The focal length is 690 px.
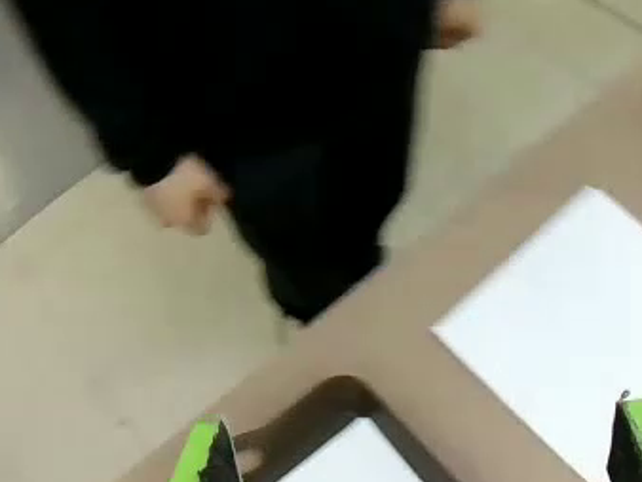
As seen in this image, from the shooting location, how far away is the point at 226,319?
5.193 feet

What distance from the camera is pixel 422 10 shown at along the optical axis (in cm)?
71.5

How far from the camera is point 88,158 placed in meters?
1.864

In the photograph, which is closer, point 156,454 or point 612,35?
point 156,454

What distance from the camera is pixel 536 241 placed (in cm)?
59.8

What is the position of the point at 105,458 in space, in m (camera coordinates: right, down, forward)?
(-0.497, 0.496, 1.467)

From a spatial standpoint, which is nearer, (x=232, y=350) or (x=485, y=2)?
(x=232, y=350)

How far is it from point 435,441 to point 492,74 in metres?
1.450

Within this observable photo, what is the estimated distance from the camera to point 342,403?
545mm

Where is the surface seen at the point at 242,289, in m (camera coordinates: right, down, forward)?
(-0.187, 0.115, 1.612)

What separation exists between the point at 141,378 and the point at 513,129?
1.109 meters

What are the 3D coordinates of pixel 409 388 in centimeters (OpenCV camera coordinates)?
(7.2, 12.2, 55.5)

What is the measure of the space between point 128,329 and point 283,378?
44.26 inches

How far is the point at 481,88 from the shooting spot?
1.775m

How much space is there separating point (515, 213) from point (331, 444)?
0.267 meters

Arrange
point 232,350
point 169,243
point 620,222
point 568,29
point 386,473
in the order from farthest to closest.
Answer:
point 568,29, point 169,243, point 232,350, point 620,222, point 386,473

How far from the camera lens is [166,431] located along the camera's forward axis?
1479 mm

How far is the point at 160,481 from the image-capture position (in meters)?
0.537

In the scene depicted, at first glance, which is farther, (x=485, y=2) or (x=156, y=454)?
(x=485, y=2)

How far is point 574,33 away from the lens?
181.9 centimetres

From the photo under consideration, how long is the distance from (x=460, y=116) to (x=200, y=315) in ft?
2.730

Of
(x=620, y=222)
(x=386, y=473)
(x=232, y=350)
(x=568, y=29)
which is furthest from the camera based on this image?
(x=568, y=29)

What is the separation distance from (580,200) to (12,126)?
1.847 metres
